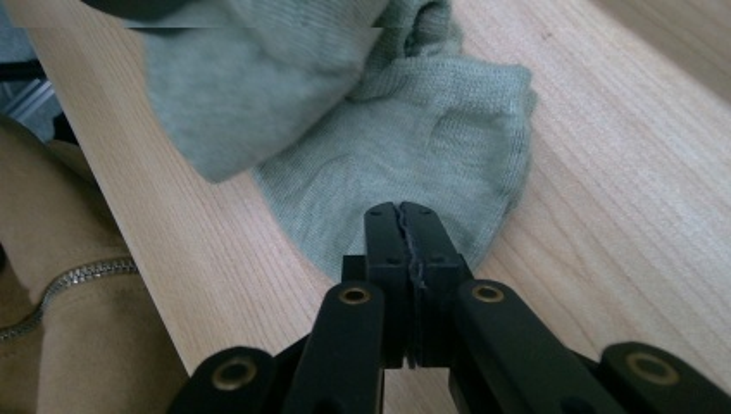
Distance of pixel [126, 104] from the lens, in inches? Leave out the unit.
6.2

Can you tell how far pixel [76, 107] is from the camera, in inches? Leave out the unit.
6.5

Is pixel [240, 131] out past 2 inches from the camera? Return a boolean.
true

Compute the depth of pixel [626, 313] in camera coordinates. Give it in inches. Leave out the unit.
3.8

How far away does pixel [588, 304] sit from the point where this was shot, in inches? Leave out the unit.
3.9

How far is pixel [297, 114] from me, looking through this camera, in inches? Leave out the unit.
3.9

